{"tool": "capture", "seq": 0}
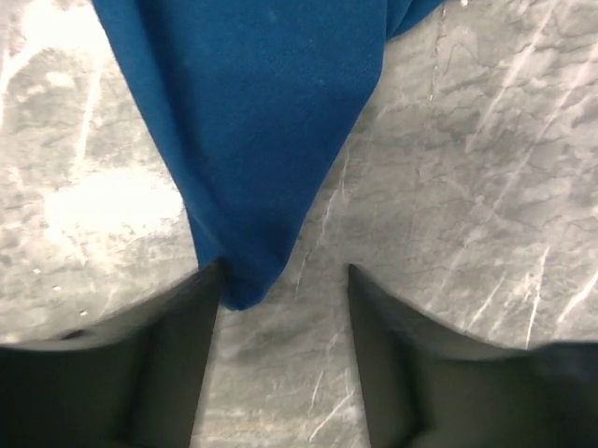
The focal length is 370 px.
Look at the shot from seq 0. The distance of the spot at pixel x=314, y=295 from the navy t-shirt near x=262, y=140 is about seventy-eight millimetres.
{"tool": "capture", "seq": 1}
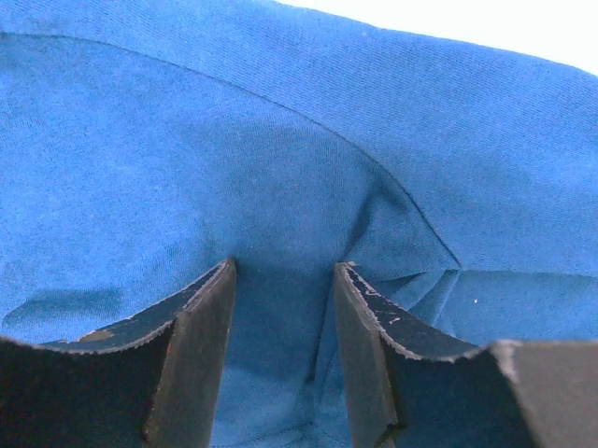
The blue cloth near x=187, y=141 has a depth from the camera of one hundred thirty-four millimetres.
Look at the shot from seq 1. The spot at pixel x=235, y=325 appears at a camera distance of one hundred fifty-six millimetres.
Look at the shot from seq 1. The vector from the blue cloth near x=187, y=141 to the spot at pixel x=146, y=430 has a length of ninety-six millimetres.
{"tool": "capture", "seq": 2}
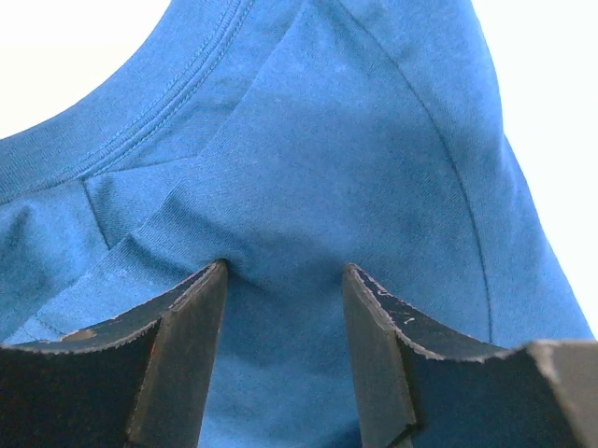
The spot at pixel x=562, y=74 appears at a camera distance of one hundred fifty-five millimetres.
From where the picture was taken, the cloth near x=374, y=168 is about one hundred forty-six millimetres away.
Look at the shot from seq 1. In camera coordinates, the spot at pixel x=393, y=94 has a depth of one hundred thirty millimetres.
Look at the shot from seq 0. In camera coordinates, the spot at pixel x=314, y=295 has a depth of one hundred seventy-seven millimetres.
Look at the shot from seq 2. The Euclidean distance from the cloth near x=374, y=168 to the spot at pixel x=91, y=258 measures one hundred nineteen millimetres.
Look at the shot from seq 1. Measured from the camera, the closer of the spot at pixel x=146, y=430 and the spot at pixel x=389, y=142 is the spot at pixel x=146, y=430.
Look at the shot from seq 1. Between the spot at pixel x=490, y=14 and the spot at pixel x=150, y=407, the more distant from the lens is the spot at pixel x=490, y=14.
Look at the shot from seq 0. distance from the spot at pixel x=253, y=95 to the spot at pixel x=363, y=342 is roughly ninety-seven millimetres
